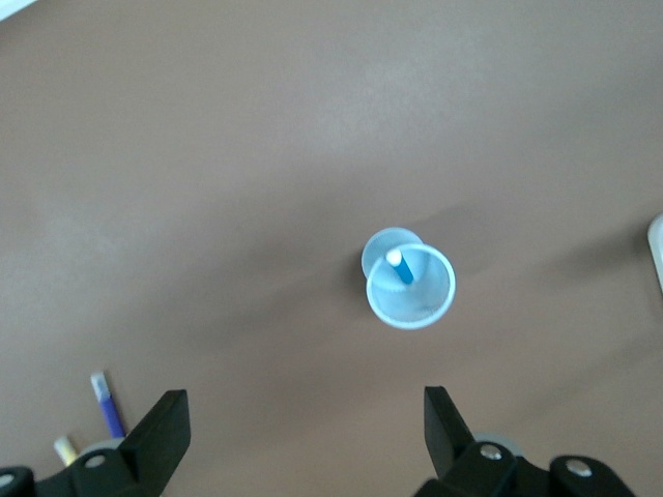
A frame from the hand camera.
which is deeper the spot at pixel <571, 101> or the spot at pixel <430, 389>

The spot at pixel <571, 101>

which is deeper the spot at pixel <410, 83> or the spot at pixel <407, 382>

The spot at pixel <407, 382>

Is the spot at pixel <535, 180> nearer than 90 cm to the camera or not? Yes or no?

Yes

i need the depth for the blue marker at <399, 267>
Report lengths in cm. Round it.

49 cm

Are the camera and the spot at pixel <235, 151> separated by more than 37 cm? Yes or no?

Yes

